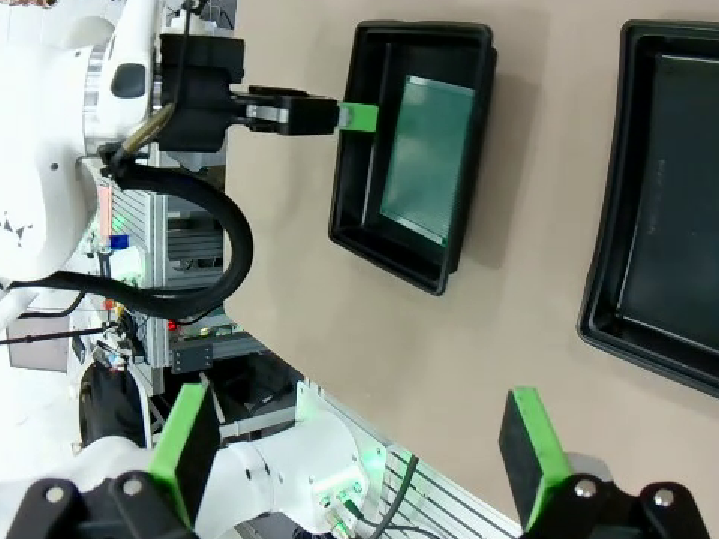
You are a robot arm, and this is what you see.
Query: distance from camera to point (634,382)? Round it. Use a full sentence.
Result: The distance from the camera to point (634,382) is 12 inches.
Query: the depth at point (426,415)? Round it. Use a full sentence.
Result: In this image, the depth of point (426,415) is roughly 18 inches.
Query: Estimate the distance that separates point (376,312) and point (674,80). Round it. Use a full sentence.
Result: Point (674,80) lies at a distance from point (376,312) of about 13 inches.
Query: From the camera's point of view, is point (537,110) or point (376,312) farther away? Use a full sentence.
Result: Comparing point (376,312) with point (537,110), the object at greater depth is point (376,312).
Query: Tell me how far into the scene point (674,80) sits, measured from the camera. Round it. Use a full sentence.
Result: Point (674,80) lies at roughly 10 inches from the camera.
Query: quick q: point (297,502) under 58 inches from the cam?
Result: yep
